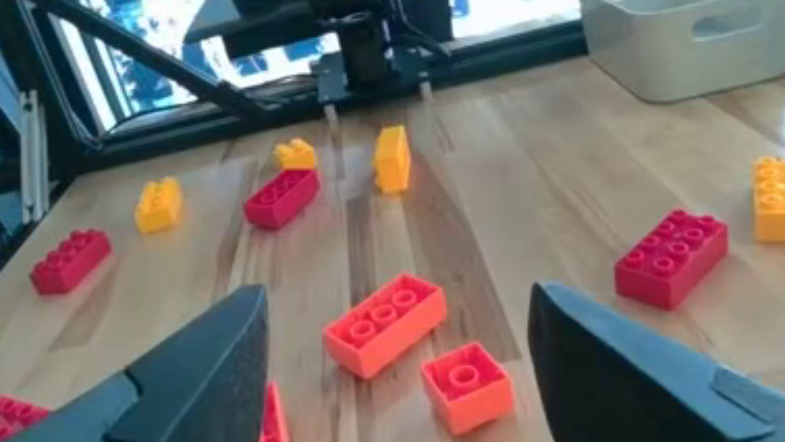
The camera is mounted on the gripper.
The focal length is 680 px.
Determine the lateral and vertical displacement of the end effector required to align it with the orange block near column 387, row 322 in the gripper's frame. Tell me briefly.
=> Move 1.3 cm to the right and 13.4 cm down.
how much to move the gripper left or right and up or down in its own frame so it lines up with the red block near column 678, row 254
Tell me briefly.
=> Go 16.7 cm to the right and 9.8 cm down.
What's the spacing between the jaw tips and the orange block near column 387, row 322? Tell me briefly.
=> Around 25.6 cm, I'd say.
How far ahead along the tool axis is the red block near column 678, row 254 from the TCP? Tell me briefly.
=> About 22.8 cm, forward only.
